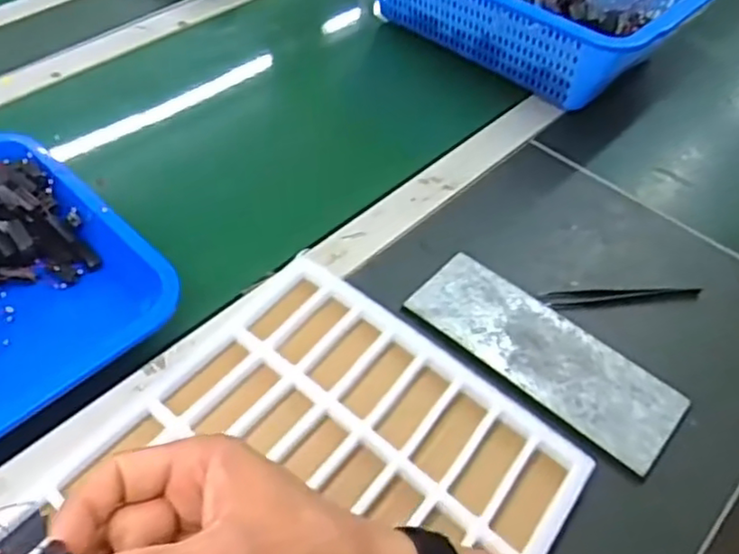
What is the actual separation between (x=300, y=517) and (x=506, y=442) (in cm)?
23.1

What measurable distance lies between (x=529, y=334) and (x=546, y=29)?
303mm

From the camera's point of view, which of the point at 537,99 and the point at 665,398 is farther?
the point at 537,99

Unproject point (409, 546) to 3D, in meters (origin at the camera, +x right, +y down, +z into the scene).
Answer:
(0.016, 0.116, 0.294)

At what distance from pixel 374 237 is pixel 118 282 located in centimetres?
21.4

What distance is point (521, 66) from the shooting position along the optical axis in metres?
0.694

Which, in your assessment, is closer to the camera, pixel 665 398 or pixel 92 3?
pixel 665 398

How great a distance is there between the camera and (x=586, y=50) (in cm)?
61.9

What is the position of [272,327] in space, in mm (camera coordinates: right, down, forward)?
(-72, 37, 482)

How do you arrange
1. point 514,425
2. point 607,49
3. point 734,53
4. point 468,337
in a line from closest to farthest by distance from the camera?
point 514,425 → point 468,337 → point 607,49 → point 734,53

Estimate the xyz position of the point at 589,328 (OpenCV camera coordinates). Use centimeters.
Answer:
(17.0, 4.0, 54.3)

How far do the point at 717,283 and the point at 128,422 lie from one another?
46.0cm

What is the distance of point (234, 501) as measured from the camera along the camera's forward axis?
269 millimetres

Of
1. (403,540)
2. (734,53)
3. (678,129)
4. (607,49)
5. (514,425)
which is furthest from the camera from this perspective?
(678,129)

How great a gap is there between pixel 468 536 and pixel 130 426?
0.733 feet

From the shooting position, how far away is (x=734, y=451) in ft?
1.560

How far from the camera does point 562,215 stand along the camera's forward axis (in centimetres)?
60.9

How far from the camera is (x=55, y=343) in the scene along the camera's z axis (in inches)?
18.26

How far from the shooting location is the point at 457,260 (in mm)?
554

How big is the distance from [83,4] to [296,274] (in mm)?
496

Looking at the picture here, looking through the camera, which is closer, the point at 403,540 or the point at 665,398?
the point at 403,540

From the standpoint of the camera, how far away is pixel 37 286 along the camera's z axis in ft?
1.620

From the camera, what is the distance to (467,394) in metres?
0.467
